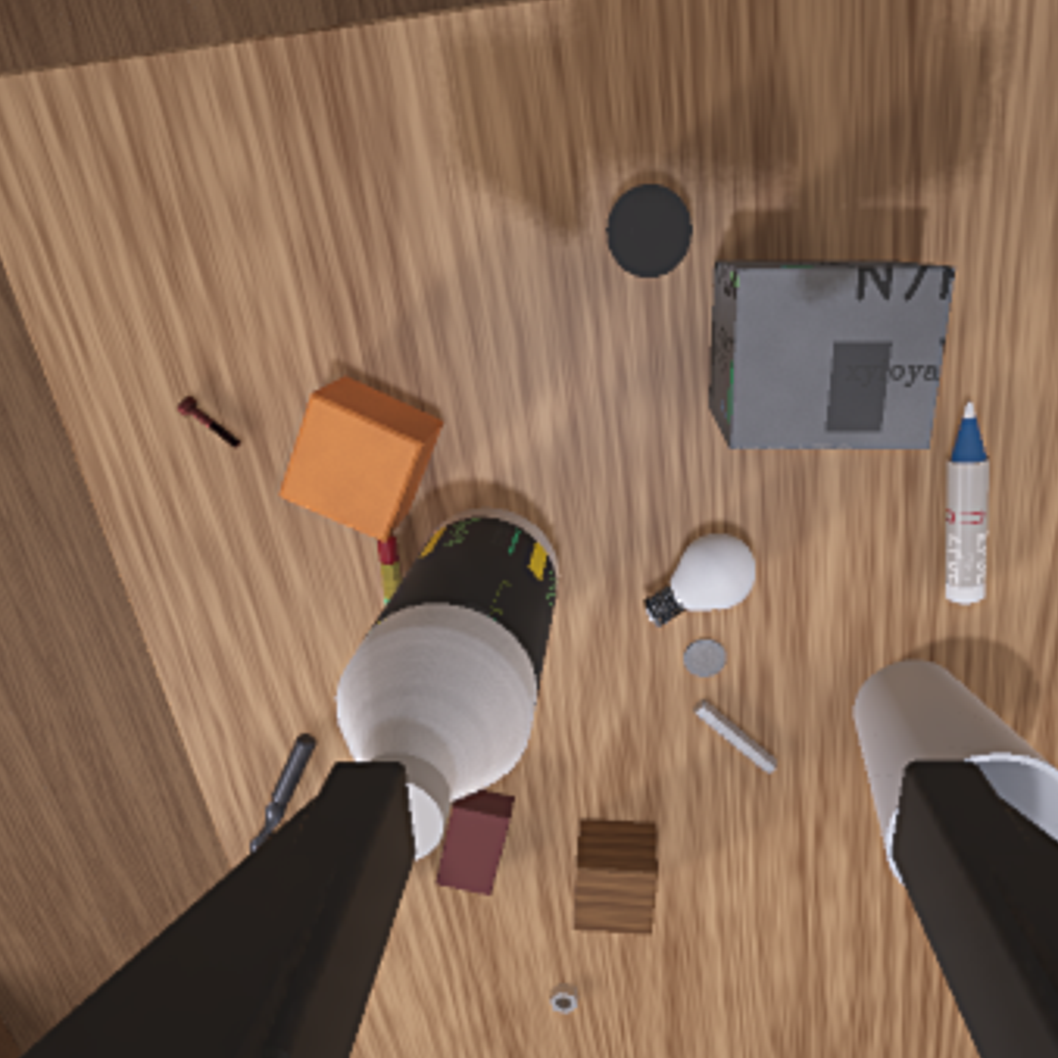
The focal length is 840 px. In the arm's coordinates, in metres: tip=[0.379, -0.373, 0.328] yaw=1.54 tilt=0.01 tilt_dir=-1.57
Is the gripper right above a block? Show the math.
Block: pixel (360, 457)
Spot straight below the gripper: (632, 384)
Error right in the image ≈ -0.113 m
Error up in the image ≈ -0.023 m
Image right, in the arm's axes = (cos(yaw), sin(yaw)) = (cos(1.54), sin(1.54)) = (0.031, 1.000)
Image up, in the arm's axes = (-sin(yaw), cos(yaw)) = (-1.000, 0.031)
Move = error right · image right + error up · image up = -0.113 · (0.031, 1.000) + (-0.023) · (-1.000, 0.031) = (0.019, -0.114) m
Target = tip + move = (0.379, -0.373) + (0.019, -0.114) = (0.398, -0.487) m
Distance to move = √(0.019² + (-0.114)²) = 0.116 m
Lined up (within 0.02 m)? 0.116 ≥ 0.02, so no
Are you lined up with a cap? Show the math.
Cap: pixel (650, 232)
Spot straight below the gripper: (632, 384)
Error right in the image ≈ 0.006 m
Error up in the image ≈ 0.062 m
Image right, in the arm's axes = (cos(yaw), sin(yaw)) = (cos(1.54), sin(1.54)) = (0.031, 1.000)
Image up, in the arm's axes = (-sin(yaw), cos(yaw)) = (-1.000, 0.031)
Move = error right · image right + error up · image up = 0.006 · (0.031, 1.000) + 0.062 · (-1.000, 0.031) = (-0.062, 0.008) m
Target = tip + move = (0.379, -0.373) + (-0.062, 0.008) = (0.317, -0.365) m
Distance to move = √((-0.062)² + 0.008²) = 0.063 m
Lined up (within 0.02 m)? 0.063 ≥ 0.02, so no
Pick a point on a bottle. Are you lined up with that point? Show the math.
Bottle: pixel (454, 663)
Spot straight below the gripper: (632, 384)
Error right in the image ≈ -0.060 m
Error up in the image ≈ -0.067 m
Image right, in the arm's axes = (cos(yaw), sin(yaw)) = (cos(1.54), sin(1.54)) = (0.031, 1.000)
Image up, in the arm's axes = (-sin(yaw), cos(yaw)) = (-1.000, 0.031)
Move = error right · image right + error up · image up = -0.060 · (0.031, 1.000) + (-0.067) · (-1.000, 0.031) = (0.065, -0.062) m
Target = tip + move = (0.379, -0.373) + (0.065, -0.062) = (0.444, -0.435) m
Distance to move = √(0.065² + (-0.062)²) = 0.090 m
Lined up (within 0.02 m)? 0.090 ≥ 0.02, so no
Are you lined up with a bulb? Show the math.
Bulb: pixel (703, 578)
Spot straight below the gripper: (632, 384)
Error right in the image ≈ 0.033 m
Error up in the image ≈ -0.082 m
Image right, in the arm's axes = (cos(yaw), sin(yaw)) = (cos(1.54), sin(1.54)) = (0.031, 1.000)
Image up, in the arm's axes = (-sin(yaw), cos(yaw)) = (-1.000, 0.031)
Move = error right · image right + error up · image up = 0.033 · (0.031, 1.000) + (-0.082) · (-1.000, 0.031) = (0.083, 0.030) m
Target = tip + move = (0.379, -0.373) + (0.083, 0.030) = (0.462, -0.343) m
Distance to move = √(0.083² + 0.030²) = 0.088 m
Lined up (within 0.02 m)? 0.088 ≥ 0.02, so no
